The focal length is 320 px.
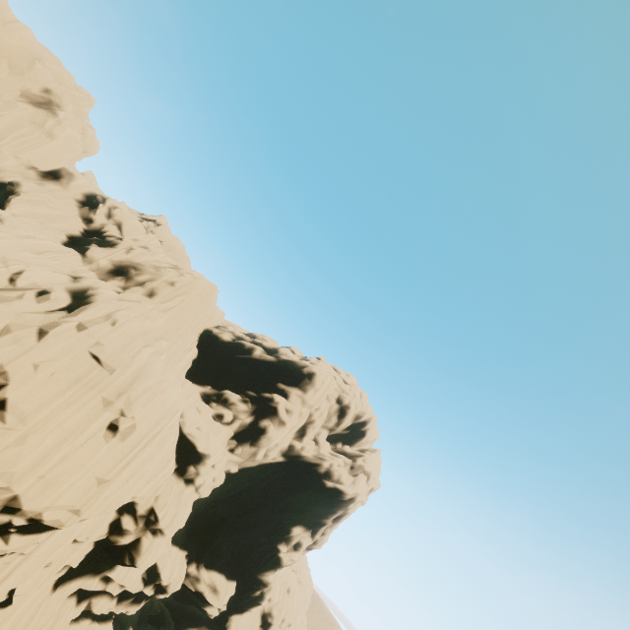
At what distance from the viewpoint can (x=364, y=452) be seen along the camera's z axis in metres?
44.9

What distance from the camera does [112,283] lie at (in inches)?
1054

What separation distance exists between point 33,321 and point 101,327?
3267 mm

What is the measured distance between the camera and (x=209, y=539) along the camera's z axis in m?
38.2

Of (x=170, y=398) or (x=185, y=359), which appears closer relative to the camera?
(x=170, y=398)

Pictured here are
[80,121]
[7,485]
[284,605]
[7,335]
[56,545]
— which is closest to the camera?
[7,485]

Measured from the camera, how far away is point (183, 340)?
1265 inches

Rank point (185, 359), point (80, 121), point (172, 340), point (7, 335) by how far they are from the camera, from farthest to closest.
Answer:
1. point (80, 121)
2. point (185, 359)
3. point (172, 340)
4. point (7, 335)

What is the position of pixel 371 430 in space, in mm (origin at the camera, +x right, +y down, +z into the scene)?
(8181, 16719, 45531)

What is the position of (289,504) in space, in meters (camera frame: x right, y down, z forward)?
(-3.15, 23.80, 39.56)

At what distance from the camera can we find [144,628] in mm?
38750

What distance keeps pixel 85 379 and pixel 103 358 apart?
1.50 meters

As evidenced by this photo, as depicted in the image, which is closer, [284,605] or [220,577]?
[220,577]

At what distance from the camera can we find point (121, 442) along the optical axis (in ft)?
63.0

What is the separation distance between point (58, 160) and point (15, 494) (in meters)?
36.4

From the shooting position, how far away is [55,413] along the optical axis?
16.9 m

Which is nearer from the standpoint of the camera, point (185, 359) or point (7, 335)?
point (7, 335)

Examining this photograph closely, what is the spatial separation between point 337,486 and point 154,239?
38.8 meters

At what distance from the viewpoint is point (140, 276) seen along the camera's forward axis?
28.9 metres

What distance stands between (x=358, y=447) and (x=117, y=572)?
30.2m

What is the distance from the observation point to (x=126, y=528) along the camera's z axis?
23.2 m

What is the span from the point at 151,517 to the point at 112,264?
21.7 metres

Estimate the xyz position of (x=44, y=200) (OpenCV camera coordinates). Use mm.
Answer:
(-25935, -11007, 30234)
